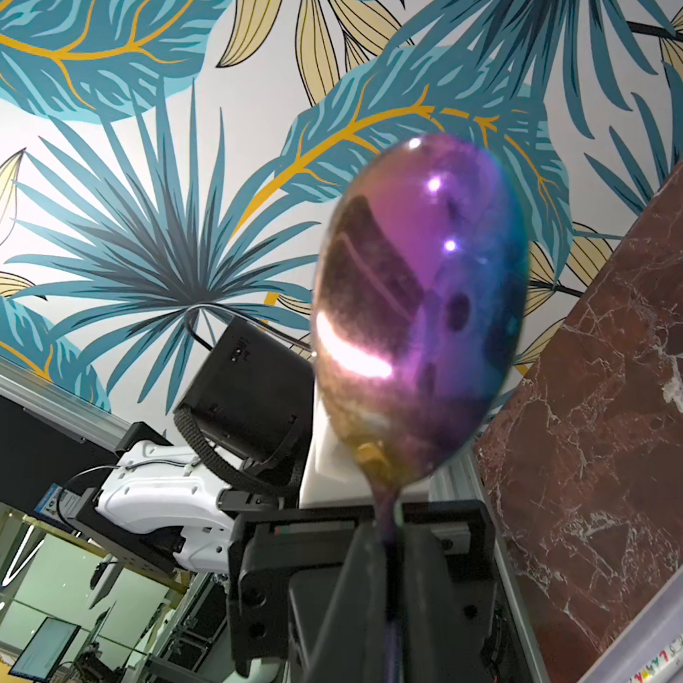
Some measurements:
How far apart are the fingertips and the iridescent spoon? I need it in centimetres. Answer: 4.7
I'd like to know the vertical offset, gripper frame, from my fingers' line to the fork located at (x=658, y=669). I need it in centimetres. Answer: down: 26.8
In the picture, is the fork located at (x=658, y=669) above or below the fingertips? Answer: below
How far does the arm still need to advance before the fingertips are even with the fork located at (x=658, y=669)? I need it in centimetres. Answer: 10.9
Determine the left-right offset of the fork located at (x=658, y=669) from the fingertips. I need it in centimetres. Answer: right: 18.0
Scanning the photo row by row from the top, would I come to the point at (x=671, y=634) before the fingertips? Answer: no
